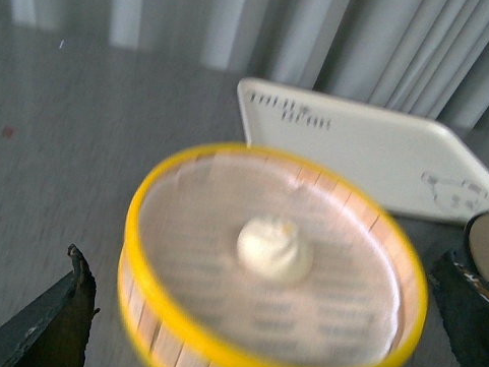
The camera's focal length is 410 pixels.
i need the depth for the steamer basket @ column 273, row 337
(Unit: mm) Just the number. 268
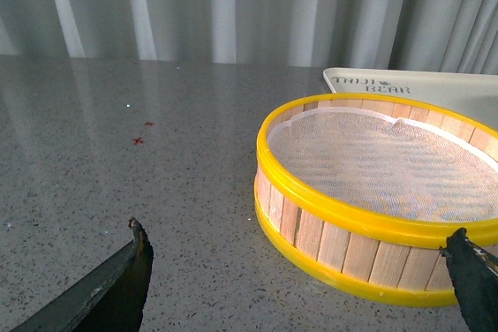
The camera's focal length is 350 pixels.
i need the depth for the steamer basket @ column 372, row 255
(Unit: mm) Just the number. 214
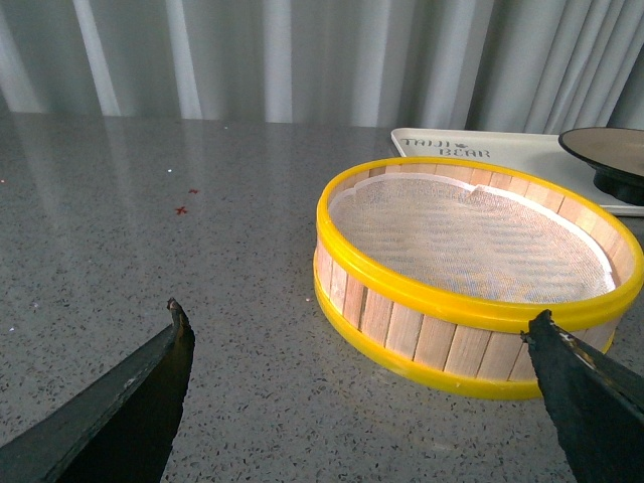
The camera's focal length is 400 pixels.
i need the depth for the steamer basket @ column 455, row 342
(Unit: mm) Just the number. 214
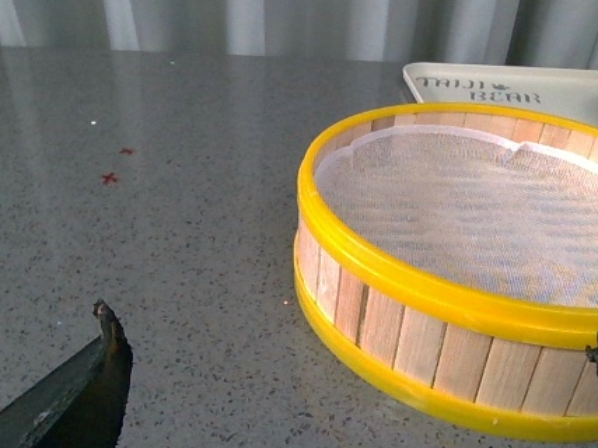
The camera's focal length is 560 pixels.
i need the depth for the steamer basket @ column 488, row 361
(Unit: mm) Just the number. 213
